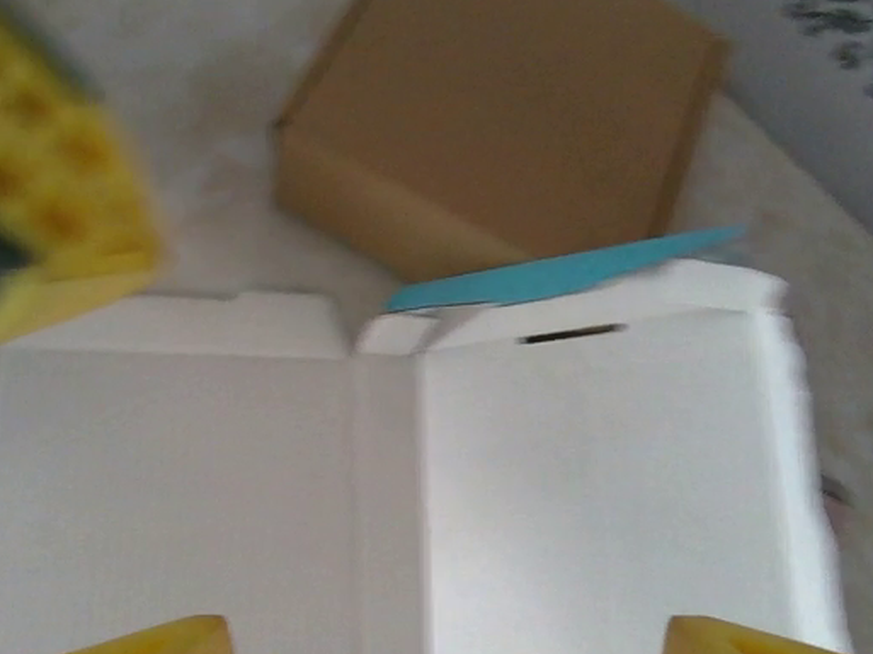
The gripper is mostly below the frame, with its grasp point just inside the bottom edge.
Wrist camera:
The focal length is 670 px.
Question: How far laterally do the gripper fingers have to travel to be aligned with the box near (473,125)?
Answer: Right by 0.011 metres

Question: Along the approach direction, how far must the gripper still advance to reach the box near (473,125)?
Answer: 0.208 metres

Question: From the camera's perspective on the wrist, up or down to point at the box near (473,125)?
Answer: Up

